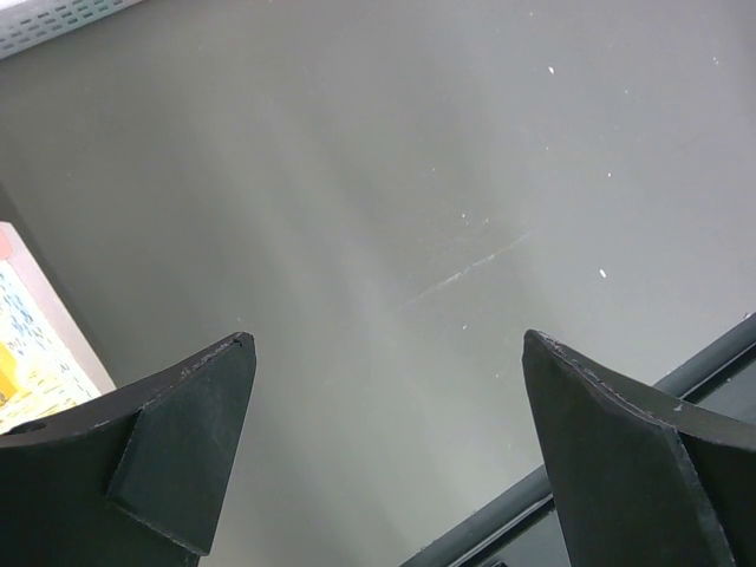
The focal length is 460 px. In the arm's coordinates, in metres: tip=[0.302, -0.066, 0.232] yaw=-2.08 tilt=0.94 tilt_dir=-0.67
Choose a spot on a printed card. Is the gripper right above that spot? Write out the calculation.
Printed card: pixel (30, 343)
Going straight down, the gripper lands at: (330, 323)
Gap right in the picture ~ -0.184 m
Gap up in the picture ~ -0.010 m
Picture right, in the arm's axes = (cos(yaw), sin(yaw)) = (cos(-2.08), sin(-2.08)) = (-0.487, -0.873)
Picture up, in the arm's axes = (-sin(yaw), cos(yaw)) = (0.873, -0.487)
Move = gap right * picture right + gap up * picture up = -0.184 * (-0.487, -0.873) + (-0.010) * (0.873, -0.487) = (0.081, 0.166) m
Target = tip + move = (0.302, -0.066) + (0.081, 0.166) = (0.383, 0.100) m
Distance to move = sqrt(0.081**2 + 0.166**2) = 0.185 m
Lined up (within 0.02 m)? 0.185 >= 0.02, so no
